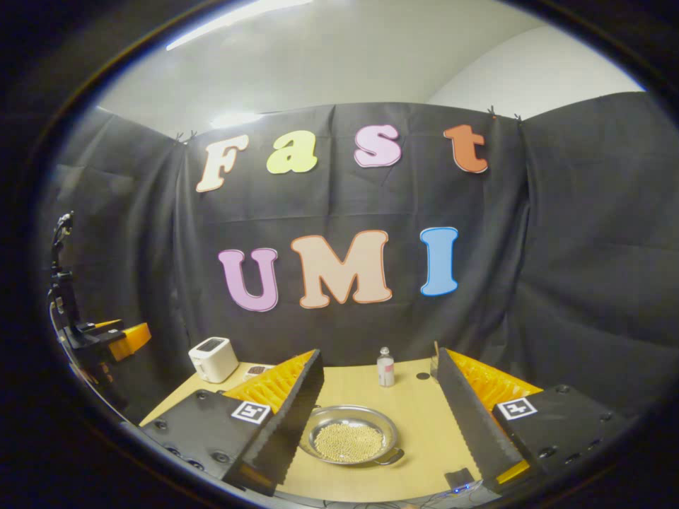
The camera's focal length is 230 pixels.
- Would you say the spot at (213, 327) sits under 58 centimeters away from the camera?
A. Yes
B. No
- B
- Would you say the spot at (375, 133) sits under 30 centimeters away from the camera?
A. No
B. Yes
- A
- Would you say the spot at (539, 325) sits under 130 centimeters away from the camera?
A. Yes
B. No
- A
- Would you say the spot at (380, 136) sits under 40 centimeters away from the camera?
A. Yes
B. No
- B
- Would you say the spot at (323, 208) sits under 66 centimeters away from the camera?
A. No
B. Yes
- A
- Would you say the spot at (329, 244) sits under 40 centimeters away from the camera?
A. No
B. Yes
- A
